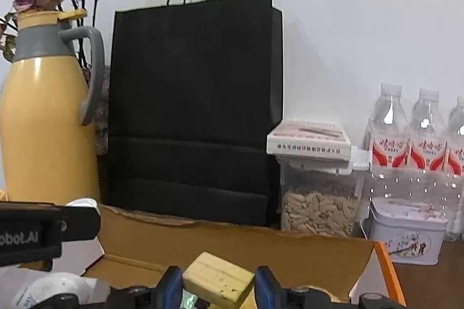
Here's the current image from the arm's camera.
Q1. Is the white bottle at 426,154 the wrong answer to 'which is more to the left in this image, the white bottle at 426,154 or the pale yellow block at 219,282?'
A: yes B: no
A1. A: yes

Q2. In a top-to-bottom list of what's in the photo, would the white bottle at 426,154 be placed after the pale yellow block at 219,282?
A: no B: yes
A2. A: no

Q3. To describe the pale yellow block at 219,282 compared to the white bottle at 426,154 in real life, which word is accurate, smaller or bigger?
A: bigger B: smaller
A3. B: smaller

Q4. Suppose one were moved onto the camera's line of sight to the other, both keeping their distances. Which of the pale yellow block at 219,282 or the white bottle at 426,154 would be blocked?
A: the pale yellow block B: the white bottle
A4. B: the white bottle

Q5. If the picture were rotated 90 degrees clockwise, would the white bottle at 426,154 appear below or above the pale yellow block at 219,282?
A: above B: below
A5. B: below

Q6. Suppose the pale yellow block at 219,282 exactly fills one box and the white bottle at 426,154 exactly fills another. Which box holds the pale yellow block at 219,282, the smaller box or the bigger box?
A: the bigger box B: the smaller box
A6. B: the smaller box

